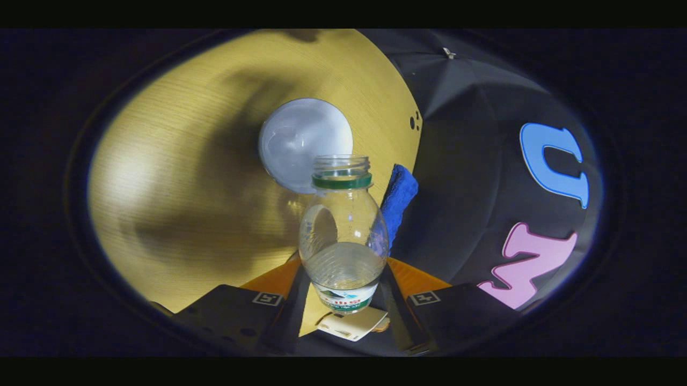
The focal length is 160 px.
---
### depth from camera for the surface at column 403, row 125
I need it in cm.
36.1 cm

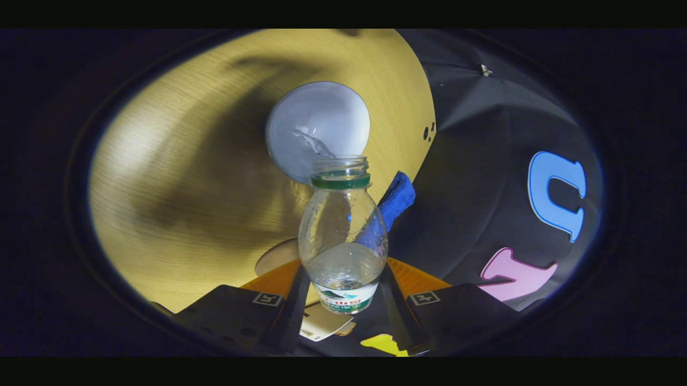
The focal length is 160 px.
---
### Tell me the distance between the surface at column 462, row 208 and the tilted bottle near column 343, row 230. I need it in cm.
46.3 cm

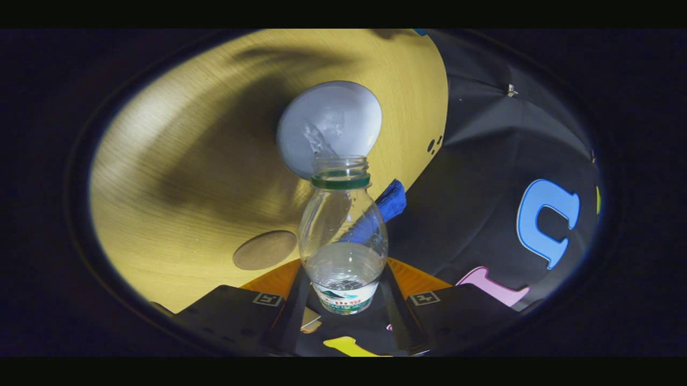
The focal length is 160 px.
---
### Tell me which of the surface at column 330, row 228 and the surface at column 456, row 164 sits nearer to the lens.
the surface at column 330, row 228

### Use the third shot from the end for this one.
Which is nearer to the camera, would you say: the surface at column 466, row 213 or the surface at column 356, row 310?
the surface at column 356, row 310

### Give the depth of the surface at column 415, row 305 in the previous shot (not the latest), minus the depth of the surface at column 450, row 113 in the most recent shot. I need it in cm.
-34.6 cm

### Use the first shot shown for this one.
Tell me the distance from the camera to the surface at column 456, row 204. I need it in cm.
38.4 cm

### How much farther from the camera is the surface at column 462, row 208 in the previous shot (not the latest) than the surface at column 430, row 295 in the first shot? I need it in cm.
32.0 cm

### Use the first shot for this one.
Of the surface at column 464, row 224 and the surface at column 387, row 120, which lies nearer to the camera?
the surface at column 387, row 120

